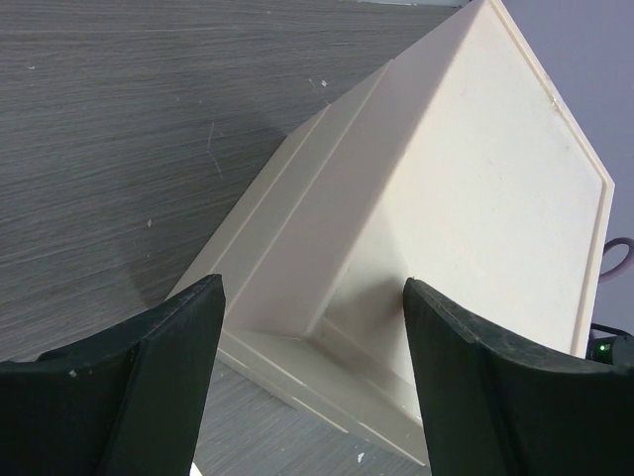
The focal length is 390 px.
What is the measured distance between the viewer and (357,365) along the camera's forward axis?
140 millimetres

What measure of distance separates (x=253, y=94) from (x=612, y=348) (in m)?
0.41

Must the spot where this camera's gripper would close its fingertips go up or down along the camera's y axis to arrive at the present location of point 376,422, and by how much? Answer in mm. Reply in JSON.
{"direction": "down", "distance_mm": 74}

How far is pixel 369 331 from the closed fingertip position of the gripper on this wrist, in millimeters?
28

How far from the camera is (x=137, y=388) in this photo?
79mm

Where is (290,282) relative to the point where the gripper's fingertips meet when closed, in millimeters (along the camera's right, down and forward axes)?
(-9, 1, 13)

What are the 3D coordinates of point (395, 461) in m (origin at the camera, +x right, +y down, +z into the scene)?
(0.089, 0.252, 0.438)

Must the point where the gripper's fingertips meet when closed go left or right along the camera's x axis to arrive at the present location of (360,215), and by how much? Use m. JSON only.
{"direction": "right", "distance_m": 0.019}

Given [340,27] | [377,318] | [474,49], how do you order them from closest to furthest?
[377,318]
[474,49]
[340,27]

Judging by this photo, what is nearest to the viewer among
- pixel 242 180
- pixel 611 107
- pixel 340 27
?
pixel 242 180

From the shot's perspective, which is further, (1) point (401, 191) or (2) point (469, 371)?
(1) point (401, 191)

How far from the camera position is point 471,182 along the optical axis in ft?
0.61

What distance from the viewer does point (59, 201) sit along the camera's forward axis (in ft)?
0.96

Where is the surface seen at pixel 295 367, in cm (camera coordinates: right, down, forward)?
(-1.0, 5.8, 17.8)

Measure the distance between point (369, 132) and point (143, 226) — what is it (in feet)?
0.70

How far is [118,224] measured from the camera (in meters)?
0.31

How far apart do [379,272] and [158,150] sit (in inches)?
10.56

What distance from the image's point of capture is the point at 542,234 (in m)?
0.22

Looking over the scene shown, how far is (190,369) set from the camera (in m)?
0.11

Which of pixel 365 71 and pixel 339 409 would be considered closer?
pixel 339 409

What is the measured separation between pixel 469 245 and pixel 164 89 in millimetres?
304

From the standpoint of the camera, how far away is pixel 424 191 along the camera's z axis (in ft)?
0.55

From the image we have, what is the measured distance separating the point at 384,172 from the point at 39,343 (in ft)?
0.90

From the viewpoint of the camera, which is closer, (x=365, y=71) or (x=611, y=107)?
(x=365, y=71)

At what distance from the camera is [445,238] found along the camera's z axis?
0.555 ft

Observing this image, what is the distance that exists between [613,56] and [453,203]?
635 mm

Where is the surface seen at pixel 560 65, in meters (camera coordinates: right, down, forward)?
(0.411, -0.294, 0.650)
